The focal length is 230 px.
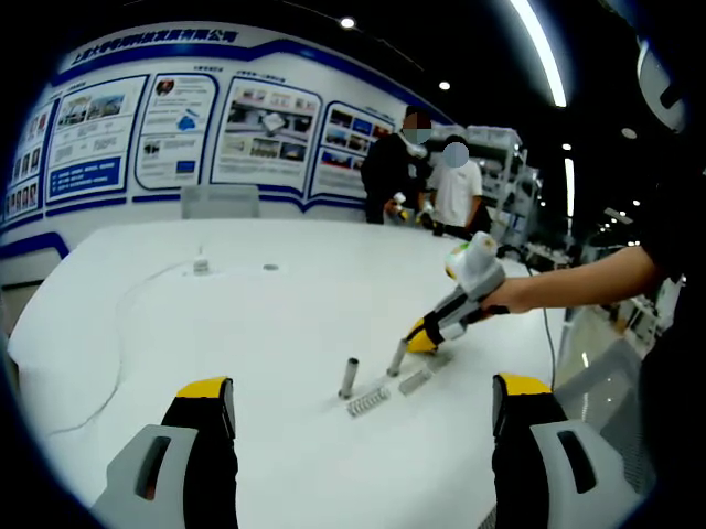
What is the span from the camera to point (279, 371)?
0.256m

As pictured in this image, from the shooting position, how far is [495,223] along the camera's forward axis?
1904mm

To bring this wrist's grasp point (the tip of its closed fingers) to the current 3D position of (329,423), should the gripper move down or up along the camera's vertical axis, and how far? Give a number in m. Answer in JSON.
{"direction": "down", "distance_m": 0.101}

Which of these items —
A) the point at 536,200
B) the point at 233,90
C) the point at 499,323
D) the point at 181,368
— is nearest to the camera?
the point at 181,368

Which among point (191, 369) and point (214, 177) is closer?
point (191, 369)

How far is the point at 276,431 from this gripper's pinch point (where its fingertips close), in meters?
0.146

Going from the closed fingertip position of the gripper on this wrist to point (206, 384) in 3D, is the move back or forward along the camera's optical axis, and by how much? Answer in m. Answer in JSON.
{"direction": "back", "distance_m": 0.037}

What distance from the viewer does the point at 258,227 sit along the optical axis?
2.818 ft

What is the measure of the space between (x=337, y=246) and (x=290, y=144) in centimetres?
167.6

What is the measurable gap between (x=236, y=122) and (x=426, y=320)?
2153 mm

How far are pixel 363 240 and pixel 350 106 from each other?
1.989m

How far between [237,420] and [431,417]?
216 mm

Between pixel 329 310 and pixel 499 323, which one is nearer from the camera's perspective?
pixel 329 310

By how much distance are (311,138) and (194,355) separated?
229.8cm

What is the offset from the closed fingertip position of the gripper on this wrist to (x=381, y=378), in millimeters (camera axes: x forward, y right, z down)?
(168, 24, 84)

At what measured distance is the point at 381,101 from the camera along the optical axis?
224.8 cm

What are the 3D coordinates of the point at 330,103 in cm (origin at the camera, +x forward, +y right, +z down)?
(194.1, -30.4, -171.6)

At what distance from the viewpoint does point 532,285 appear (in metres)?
0.248

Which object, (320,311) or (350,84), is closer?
(320,311)

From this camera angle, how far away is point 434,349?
1.149ft

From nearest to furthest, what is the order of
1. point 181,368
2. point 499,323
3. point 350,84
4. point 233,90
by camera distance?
point 181,368, point 499,323, point 233,90, point 350,84

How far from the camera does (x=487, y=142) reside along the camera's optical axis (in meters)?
1.930

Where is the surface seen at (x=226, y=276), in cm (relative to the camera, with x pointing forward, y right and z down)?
(44.4, -28.6, 1.2)

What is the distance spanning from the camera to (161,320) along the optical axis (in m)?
0.260

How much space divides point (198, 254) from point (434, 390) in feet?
2.005

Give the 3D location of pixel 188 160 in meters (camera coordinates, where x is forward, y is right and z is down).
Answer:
(1.415, -1.450, -0.929)

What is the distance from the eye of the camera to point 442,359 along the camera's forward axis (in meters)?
0.338
